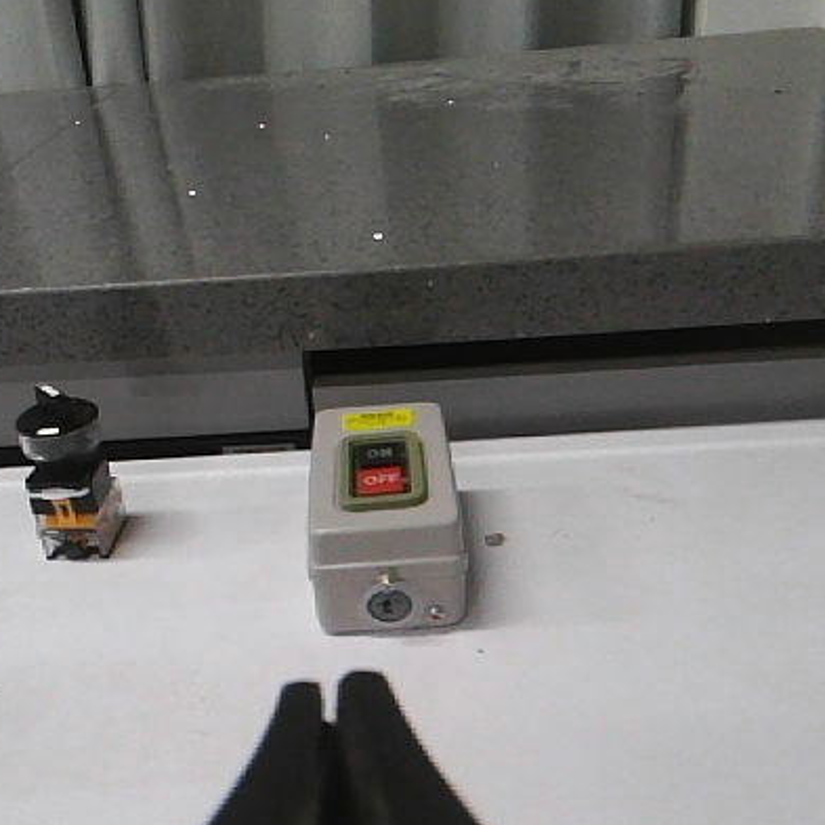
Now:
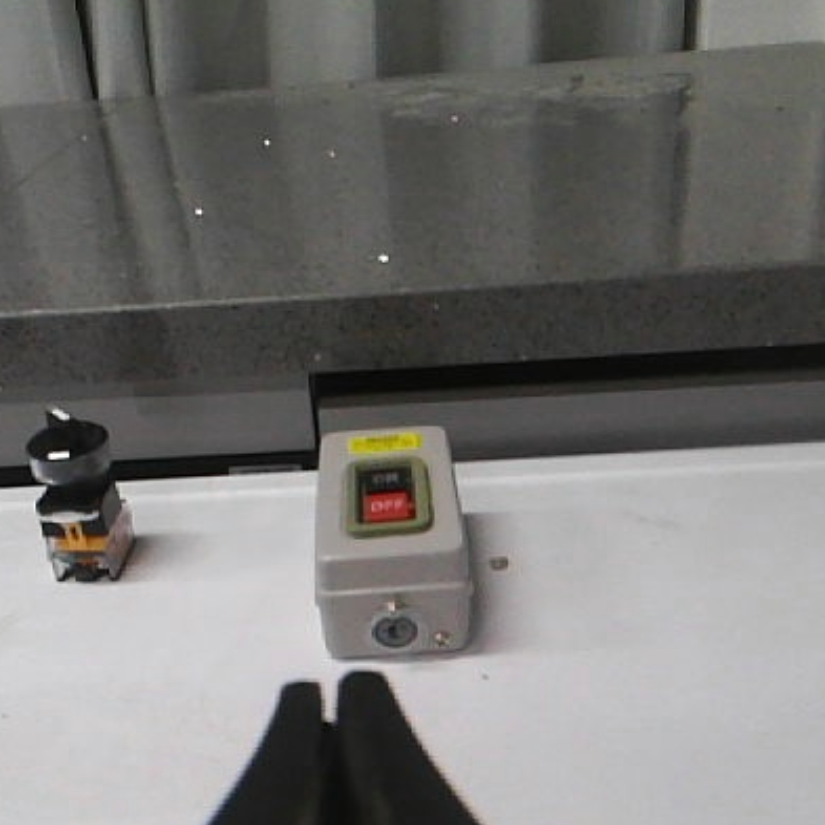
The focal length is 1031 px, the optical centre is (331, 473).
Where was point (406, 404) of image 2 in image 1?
[401, 383]
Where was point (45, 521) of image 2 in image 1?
[34, 498]
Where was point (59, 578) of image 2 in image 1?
[49, 556]
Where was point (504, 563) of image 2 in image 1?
[500, 539]
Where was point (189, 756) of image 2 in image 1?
[180, 731]
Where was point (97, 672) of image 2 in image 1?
[87, 649]
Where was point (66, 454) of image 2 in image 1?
[55, 430]
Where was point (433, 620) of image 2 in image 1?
[428, 594]
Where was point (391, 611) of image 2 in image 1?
[385, 585]
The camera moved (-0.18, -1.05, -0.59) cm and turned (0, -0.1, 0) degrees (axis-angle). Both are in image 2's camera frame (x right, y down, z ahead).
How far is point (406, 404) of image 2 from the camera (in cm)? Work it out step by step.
Same point in image 1: (401, 383)
Lens distortion: small
Without the rotation = (401, 383) rotated by (0, 0.1, 0) degrees = (403, 383)
Parallax in y = 383 - 404 = -21 px
Pixels from centre = 383 - 473 = -90 px
Depth = (focal length · move down - pixels from centre · move ahead) / parallax = (1031 · (-1.05) - (-90) · (-0.59)) / (-21) = (-1082.55 - 53.1) / (-21) = -1135.65 / (-21) = 54.1 cm
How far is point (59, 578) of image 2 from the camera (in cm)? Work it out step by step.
Same point in image 1: (49, 556)
Lens distortion: small
Without the rotation = (49, 556) rotated by (0, 0.1, 0) degrees = (51, 556)
Parallax in y = 556 - 578 = -22 px
Pixels from centre = 556 - 473 = 83 px
Depth = (focal length · move down - pixels from centre · move ahead) / parallax = (1031 · (-1.05) - 83 · (-0.59)) / (-22) = (-1082.55 - (-48.97)) / (-22) = -1033.58 / (-22) = 47.0 cm
